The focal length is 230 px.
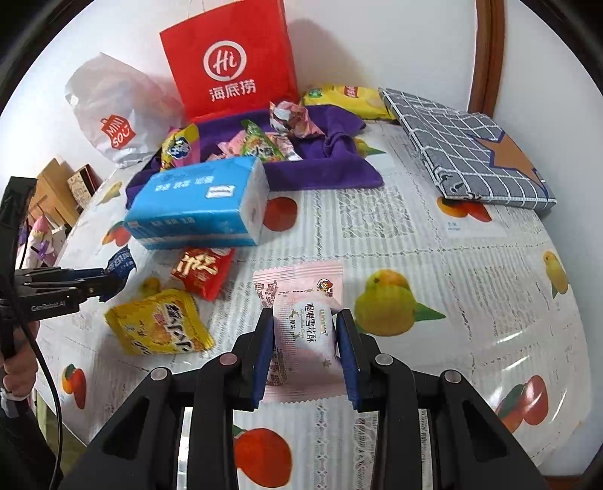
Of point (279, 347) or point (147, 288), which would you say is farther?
point (147, 288)

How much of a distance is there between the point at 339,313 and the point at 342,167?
7.47 inches

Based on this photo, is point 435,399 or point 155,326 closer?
point 435,399

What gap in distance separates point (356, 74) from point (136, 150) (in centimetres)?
53.1

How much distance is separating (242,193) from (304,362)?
14.8 centimetres

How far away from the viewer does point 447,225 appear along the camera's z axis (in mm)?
218

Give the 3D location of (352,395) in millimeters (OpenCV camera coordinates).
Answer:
(16, 49, 71)

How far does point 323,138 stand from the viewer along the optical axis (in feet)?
1.05

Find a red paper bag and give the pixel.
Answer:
(230,57)

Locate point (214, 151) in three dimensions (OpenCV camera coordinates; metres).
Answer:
(-0.162, -0.186, 0.357)

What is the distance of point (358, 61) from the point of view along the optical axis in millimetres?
370

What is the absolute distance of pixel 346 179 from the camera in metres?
0.26

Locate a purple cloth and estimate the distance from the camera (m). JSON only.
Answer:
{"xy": [313, 170], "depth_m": 0.250}

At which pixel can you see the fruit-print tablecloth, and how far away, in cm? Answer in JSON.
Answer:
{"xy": [471, 287], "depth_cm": 17.6}

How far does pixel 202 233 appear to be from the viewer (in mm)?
211

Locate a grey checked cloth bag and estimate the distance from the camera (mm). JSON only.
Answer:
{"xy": [467, 147], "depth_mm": 286}

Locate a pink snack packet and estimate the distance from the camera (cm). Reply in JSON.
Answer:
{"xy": [302, 324], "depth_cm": 10.6}

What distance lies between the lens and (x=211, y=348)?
16.9cm

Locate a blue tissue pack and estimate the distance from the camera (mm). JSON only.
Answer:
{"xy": [196, 204], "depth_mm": 191}

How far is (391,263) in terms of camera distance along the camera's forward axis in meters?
0.20

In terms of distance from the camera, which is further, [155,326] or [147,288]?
[147,288]

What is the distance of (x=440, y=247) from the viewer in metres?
0.20

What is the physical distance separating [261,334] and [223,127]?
1.431 feet
